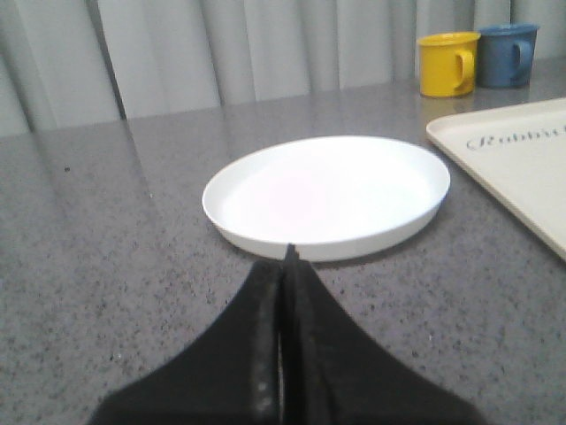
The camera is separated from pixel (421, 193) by 33.1cm.
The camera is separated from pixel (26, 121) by 70.9cm.
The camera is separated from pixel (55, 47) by 65.1cm.
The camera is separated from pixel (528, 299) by 22.1cm.
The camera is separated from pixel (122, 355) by 22.3cm.
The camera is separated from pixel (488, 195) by 32.5cm.
